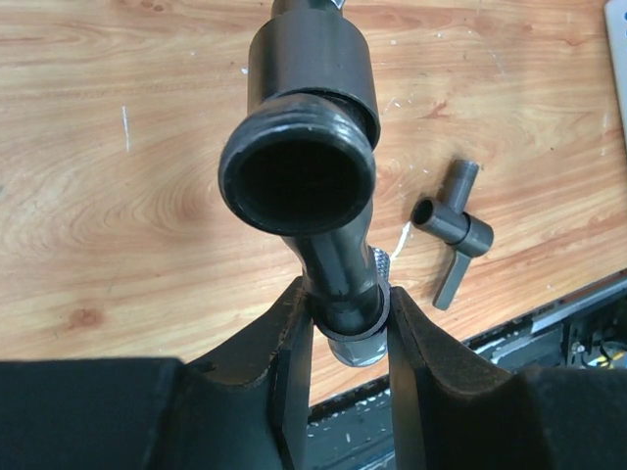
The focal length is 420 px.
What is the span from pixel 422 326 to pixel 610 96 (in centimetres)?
42.2

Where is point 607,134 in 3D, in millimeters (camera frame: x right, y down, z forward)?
(297, -102, 397)

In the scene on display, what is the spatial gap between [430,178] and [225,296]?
0.171m

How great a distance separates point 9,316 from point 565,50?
44.0cm

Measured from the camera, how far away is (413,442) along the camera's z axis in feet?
0.240

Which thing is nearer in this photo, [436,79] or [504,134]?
[436,79]

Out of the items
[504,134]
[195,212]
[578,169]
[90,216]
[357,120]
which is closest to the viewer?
[357,120]

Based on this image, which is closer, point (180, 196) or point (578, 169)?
point (180, 196)

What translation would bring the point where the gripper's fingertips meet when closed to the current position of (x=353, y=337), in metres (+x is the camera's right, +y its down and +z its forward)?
(-0.002, 0.011, -0.022)

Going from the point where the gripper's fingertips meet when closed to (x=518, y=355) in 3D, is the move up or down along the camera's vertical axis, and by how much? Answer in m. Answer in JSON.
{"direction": "down", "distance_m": 0.105}

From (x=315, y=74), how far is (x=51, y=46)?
0.186m

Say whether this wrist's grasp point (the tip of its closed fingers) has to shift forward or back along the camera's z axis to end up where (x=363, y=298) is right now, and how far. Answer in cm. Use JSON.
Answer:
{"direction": "back", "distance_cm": 3.4}

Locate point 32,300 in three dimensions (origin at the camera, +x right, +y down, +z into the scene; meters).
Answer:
(-0.143, 0.033, 0.229)

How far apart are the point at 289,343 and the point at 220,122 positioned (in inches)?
7.28

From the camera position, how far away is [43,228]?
0.223 metres

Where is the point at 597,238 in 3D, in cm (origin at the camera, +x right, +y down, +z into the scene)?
(30.9, 0.4, 43.0)

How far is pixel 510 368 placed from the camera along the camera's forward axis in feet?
1.365

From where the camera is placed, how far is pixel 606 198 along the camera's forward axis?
420mm

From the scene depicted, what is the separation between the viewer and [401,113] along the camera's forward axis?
29.3cm

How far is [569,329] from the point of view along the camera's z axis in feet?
1.424

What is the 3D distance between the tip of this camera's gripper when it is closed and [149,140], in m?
0.149

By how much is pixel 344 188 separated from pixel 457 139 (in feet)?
0.894

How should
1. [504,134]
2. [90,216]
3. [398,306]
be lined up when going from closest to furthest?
1. [398,306]
2. [90,216]
3. [504,134]

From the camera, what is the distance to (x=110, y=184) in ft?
0.757

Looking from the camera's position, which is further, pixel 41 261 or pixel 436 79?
pixel 436 79

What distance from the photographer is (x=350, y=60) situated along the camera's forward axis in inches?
3.37

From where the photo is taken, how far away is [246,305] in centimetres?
27.8
